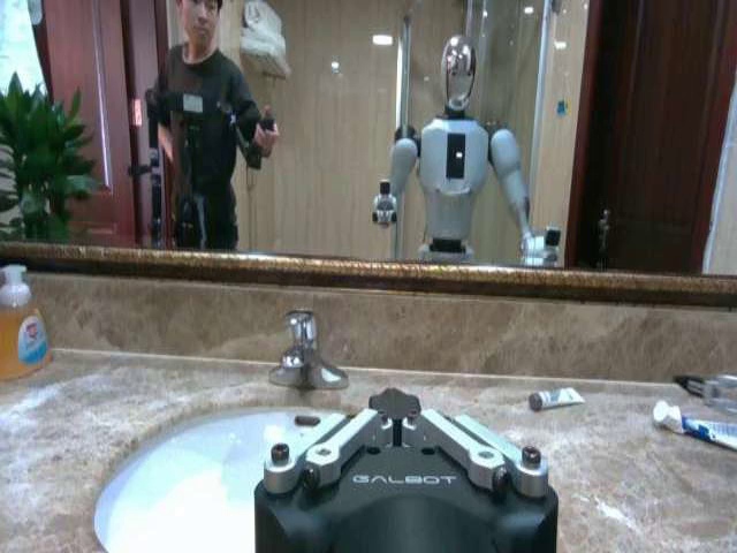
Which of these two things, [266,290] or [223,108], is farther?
[223,108]

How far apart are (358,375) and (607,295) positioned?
456 mm

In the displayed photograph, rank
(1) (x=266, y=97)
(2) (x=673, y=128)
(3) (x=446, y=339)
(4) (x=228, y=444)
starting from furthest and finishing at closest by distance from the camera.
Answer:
(1) (x=266, y=97), (2) (x=673, y=128), (3) (x=446, y=339), (4) (x=228, y=444)

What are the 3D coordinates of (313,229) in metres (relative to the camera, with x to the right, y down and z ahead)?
(-0.324, -0.222, 2.081)

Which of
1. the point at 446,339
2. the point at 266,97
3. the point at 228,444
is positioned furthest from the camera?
the point at 266,97

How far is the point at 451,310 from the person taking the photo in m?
0.655

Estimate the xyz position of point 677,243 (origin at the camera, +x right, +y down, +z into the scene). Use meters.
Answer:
(0.928, -0.091, 1.124)

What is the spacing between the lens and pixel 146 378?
1.852 ft

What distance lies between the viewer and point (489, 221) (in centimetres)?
206.9

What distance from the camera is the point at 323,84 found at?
204.8 centimetres

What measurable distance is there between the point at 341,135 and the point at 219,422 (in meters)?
1.747

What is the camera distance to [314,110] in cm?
205.2

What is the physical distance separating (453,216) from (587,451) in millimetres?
841

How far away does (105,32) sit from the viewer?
4.289 ft

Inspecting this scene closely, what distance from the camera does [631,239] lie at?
136.0 cm

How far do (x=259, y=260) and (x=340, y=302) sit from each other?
146mm

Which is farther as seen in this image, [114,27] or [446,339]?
[114,27]

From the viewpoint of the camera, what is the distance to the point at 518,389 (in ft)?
2.066

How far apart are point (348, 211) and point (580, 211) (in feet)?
3.774

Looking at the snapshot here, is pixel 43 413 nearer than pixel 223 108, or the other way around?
pixel 43 413

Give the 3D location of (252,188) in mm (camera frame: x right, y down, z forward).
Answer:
(-569, -339, 1782)

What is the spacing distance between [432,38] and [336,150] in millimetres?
703

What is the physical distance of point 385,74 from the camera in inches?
81.41
